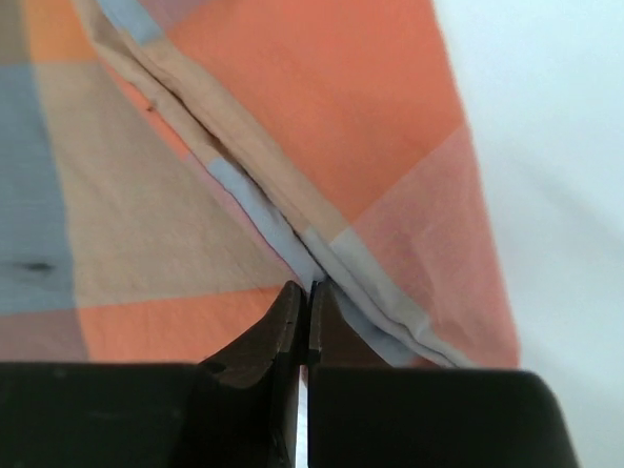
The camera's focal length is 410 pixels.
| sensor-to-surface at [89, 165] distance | 18.7 centimetres |
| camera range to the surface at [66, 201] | 18.7 centimetres |
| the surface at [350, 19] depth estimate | 18.6 centimetres |
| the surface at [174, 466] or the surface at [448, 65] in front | The surface at [174, 466] |
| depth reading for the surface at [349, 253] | 18.0 centimetres |
